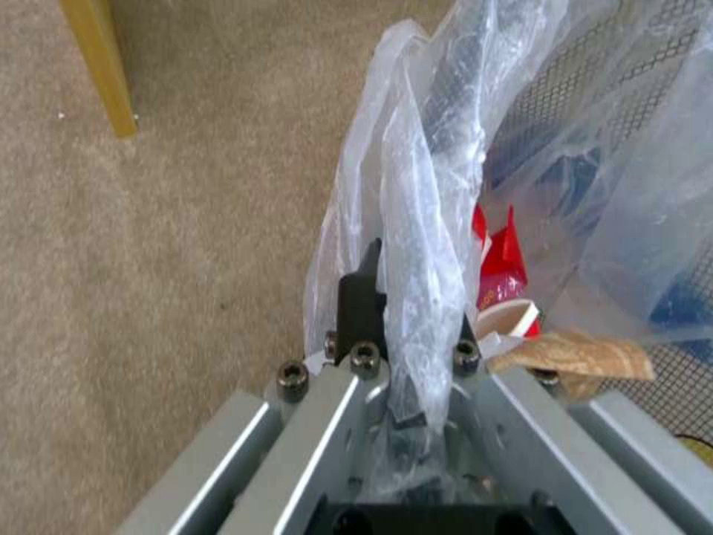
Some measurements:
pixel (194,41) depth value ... 51.8 cm
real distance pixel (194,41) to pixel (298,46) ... 15.0 cm
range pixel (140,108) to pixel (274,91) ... 17.3 cm
